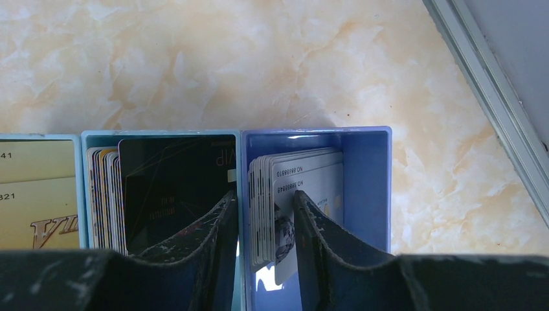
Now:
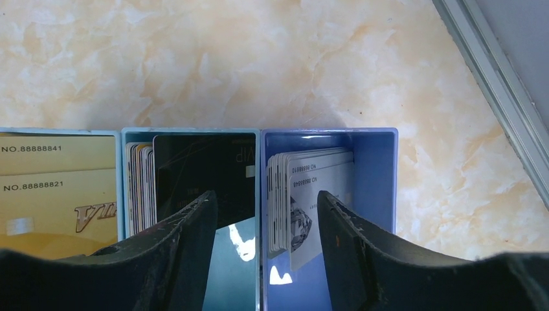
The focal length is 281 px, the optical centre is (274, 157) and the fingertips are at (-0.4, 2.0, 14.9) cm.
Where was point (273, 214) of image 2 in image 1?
[256, 223]
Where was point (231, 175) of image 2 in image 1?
[210, 181]
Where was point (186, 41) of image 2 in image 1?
[159, 39]
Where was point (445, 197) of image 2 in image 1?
[437, 202]
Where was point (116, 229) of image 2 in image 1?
[78, 246]
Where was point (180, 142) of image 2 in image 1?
[152, 146]
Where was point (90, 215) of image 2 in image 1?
[51, 230]
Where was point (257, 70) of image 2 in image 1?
[237, 70]
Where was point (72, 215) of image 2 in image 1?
[28, 231]
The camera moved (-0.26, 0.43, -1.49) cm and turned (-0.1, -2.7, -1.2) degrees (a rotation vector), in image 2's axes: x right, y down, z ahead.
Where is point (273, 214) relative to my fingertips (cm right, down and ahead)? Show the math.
Same point in image 1: (256, 223)
Lens distortion: small
With the camera's turn undone = (256, 223) rotated by (0.1, 2.7, 1.2) degrees = (268, 222)
Disparity in y = 222 - 214 = 8 px, too small to triangulate
Depth by eye ~ 15.2 cm
Right of the camera = (x - centre x) * depth / focal length = (273 - 274) * 15.2 / 281 = -0.1 cm
Down from the camera = (y - centre y) * depth / focal length = (214 - 157) * 15.2 / 281 = 3.1 cm
Offset = (right, down, depth) - fingertips = (-0.1, 3.1, 15.2) - (-0.4, 2.0, 14.9) = (0.3, 1.1, 0.3) cm
Between the fingers? yes
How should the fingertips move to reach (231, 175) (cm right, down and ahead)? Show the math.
Same point in image 1: (210, 181)
Lens distortion: small
With the camera's turn undone = (210, 181) rotated by (0.1, 2.7, 1.2) degrees = (223, 179)
Disparity in x = 223 - 231 = -8 px, too small to triangulate
Depth by eye ~ 19.1 cm
Right of the camera = (x - centre x) * depth / focal length = (231 - 274) * 19.1 / 281 = -2.9 cm
Down from the camera = (y - centre y) * depth / focal length = (175 - 157) * 19.1 / 281 = 1.2 cm
Offset = (right, down, depth) - fingertips = (-2.9, 1.2, 19.1) - (-0.4, 2.0, 14.9) = (-2.5, -0.8, 4.2) cm
Between the fingers? no
